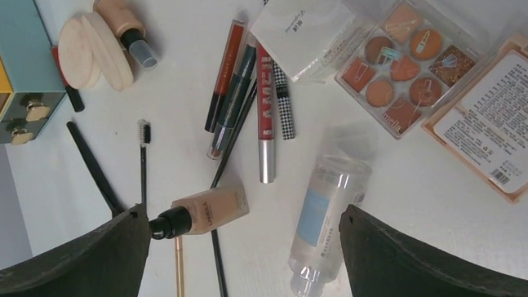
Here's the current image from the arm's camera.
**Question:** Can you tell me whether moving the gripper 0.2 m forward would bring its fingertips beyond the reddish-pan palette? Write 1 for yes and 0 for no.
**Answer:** 1

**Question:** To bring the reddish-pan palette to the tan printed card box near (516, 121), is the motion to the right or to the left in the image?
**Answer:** Right

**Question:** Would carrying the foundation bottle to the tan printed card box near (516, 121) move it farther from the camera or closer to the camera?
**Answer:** Closer

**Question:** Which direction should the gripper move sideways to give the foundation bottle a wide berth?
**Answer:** Right

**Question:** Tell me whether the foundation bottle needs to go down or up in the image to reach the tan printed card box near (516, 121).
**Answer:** Up

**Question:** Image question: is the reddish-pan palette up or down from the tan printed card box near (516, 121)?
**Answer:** Up

